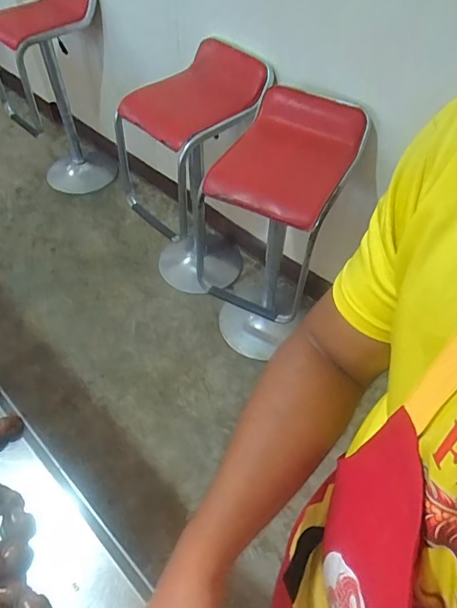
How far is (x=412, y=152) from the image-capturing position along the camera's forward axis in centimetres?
33.3

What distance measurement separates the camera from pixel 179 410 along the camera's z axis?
1.520 metres

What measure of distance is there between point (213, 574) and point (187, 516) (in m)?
1.066

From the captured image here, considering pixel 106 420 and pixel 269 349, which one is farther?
pixel 269 349

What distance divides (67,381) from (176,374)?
390 millimetres

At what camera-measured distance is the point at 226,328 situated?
177.0cm

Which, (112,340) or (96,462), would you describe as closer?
(96,462)

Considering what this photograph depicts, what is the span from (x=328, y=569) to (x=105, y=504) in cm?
103.0

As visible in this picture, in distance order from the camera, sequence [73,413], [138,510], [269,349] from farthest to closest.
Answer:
1. [269,349]
2. [73,413]
3. [138,510]

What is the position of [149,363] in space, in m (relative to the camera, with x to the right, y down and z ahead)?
(-0.299, 0.224, 1.638)

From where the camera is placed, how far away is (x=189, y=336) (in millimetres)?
1743

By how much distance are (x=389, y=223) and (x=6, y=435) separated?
2.008 ft

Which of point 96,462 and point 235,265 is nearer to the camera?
point 96,462

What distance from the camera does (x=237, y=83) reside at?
1.411 m

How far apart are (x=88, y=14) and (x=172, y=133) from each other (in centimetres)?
150.6

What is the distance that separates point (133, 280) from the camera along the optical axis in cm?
198.4

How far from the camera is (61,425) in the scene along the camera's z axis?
1.394 metres

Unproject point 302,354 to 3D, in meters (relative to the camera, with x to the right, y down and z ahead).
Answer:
(0.079, 0.053, 0.459)

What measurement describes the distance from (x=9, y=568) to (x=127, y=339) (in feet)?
4.270

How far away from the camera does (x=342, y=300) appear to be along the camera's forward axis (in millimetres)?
408

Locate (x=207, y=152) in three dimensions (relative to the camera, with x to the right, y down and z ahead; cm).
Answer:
(-8.1, -57.0, 163.6)

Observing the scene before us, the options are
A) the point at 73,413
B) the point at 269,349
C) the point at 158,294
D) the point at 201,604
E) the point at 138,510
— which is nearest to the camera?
the point at 201,604

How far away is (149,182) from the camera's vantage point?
2342mm
